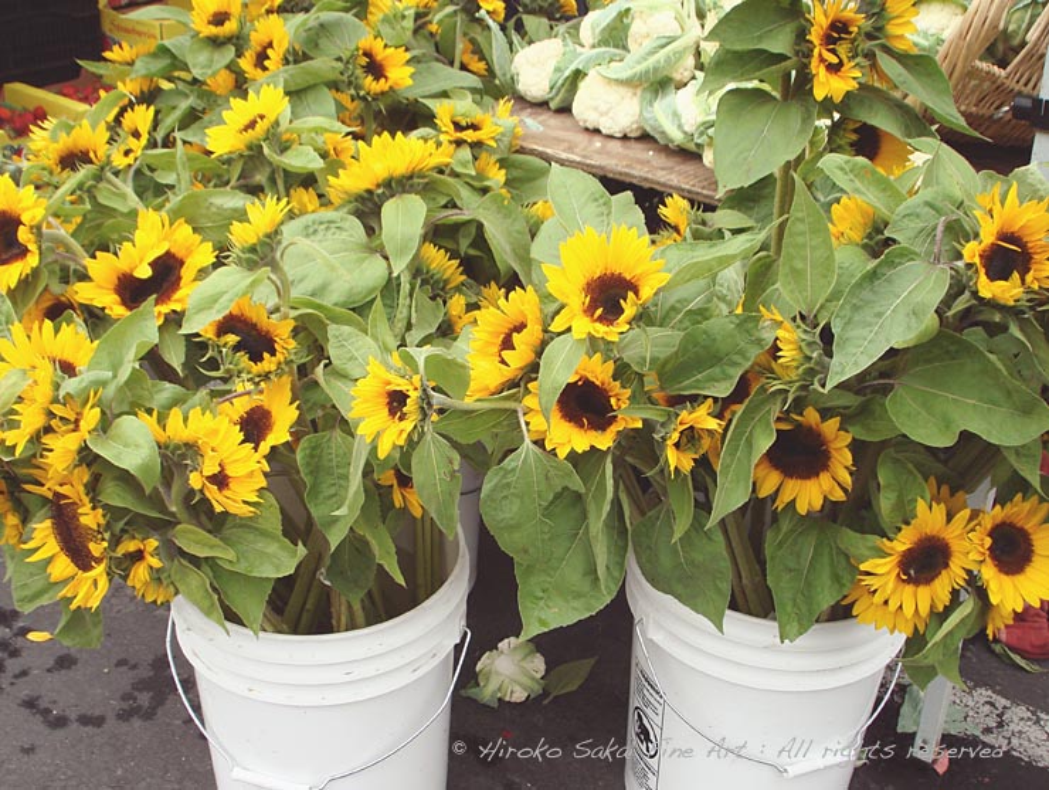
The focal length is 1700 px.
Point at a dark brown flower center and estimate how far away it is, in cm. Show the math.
Location: (71, 533)
Endpoints: (55, 494), (88, 570)
Size in pixels = sqrt((88 - 55)^2 + (570 - 494)^2) = 83 px
Physical size: about 8.6 cm
Distance from the camera = focal length * physical size / size in pixels = 1700 * 8.6 / 83 = 176.1 cm
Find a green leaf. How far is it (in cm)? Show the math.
Location: (564, 569)
Endpoints: (547, 630), (573, 474)
Size in pixels = sqrt((573 - 547)^2 + (630 - 474)^2) = 158 px
Physical size: about 16.9 cm
Distance from the camera = focal length * physical size / size in pixels = 1700 * 16.9 / 158 = 181.8 cm
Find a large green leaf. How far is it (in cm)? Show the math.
Location: (807, 253)
Endpoints: (795, 175), (808, 314)
Size in pixels = sqrt((808 - 795)^2 + (314 - 175)^2) = 140 px
Physical size: about 13.9 cm
Distance from the camera = focal length * physical size / size in pixels = 1700 * 13.9 / 140 = 168.8 cm
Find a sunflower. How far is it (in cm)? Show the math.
Location: (148, 268)
Endpoints: (78, 301), (209, 241)
Size in pixels = sqrt((209 - 78)^2 + (301 - 241)^2) = 144 px
Physical size: about 15.6 cm
Distance from the camera = focal length * physical size / size in pixels = 1700 * 15.6 / 144 = 184.2 cm
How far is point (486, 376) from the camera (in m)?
1.683
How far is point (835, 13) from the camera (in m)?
1.748
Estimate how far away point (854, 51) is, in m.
1.766
